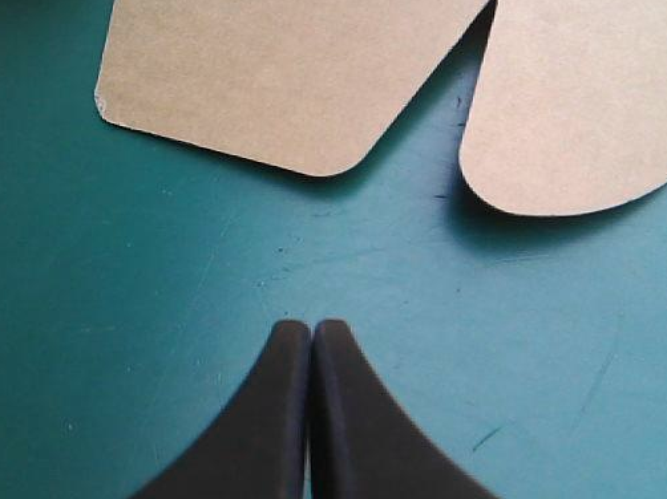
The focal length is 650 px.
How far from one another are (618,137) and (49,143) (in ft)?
0.741

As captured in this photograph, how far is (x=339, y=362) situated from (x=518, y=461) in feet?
0.467

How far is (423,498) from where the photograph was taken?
2.77 inches

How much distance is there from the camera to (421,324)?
239mm

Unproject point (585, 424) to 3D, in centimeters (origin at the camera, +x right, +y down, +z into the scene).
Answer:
(8.2, 5.6, 22.5)

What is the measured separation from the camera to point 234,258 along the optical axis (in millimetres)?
250

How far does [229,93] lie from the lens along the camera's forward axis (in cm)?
27.4

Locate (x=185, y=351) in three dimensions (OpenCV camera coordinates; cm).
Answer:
(-5.3, 3.6, 23.8)

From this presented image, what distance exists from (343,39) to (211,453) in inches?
8.87

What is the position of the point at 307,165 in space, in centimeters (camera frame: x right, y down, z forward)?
(-1.0, -3.4, 26.0)

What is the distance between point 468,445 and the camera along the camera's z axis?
22.4cm

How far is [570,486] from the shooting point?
218mm

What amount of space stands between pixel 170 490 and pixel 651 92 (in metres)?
0.240

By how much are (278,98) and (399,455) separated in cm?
21.1

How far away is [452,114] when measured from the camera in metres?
0.270

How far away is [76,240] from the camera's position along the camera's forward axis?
255 millimetres

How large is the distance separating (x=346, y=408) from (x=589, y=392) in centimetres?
16.4

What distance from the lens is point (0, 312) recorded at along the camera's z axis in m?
0.245
